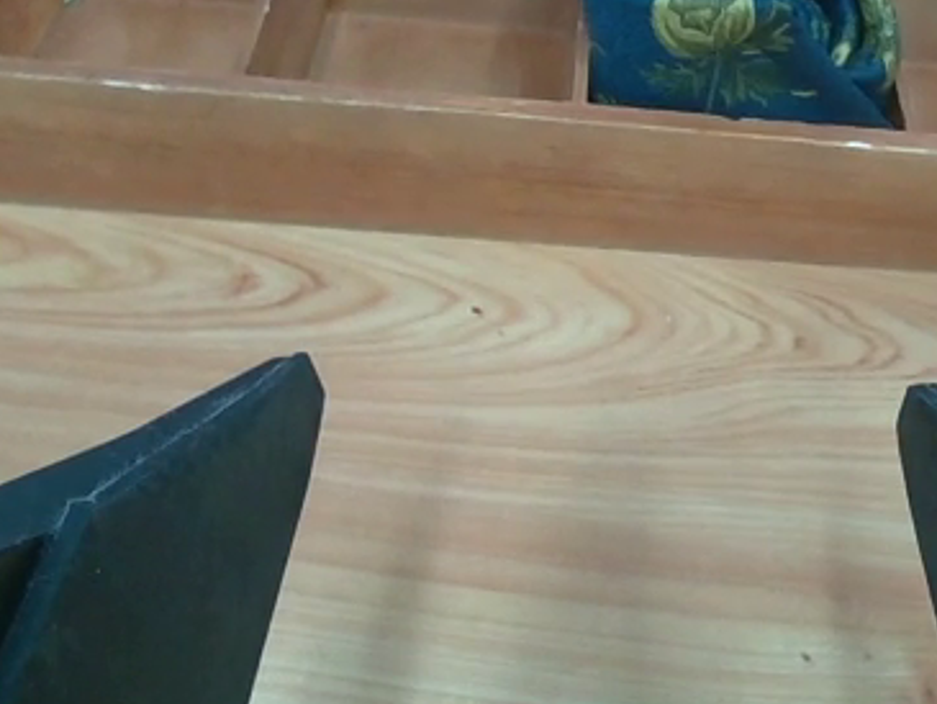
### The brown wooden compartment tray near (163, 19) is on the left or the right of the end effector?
left

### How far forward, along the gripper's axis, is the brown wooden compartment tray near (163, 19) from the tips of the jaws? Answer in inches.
7.1

